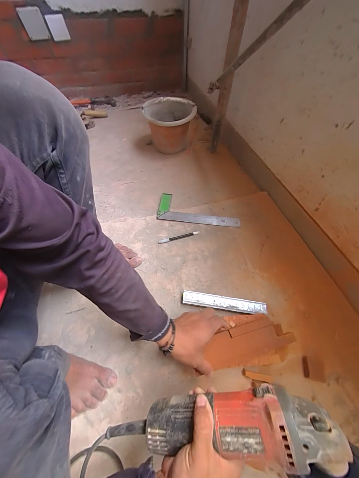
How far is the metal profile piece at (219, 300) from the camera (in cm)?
46.6
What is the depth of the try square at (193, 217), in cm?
64.5
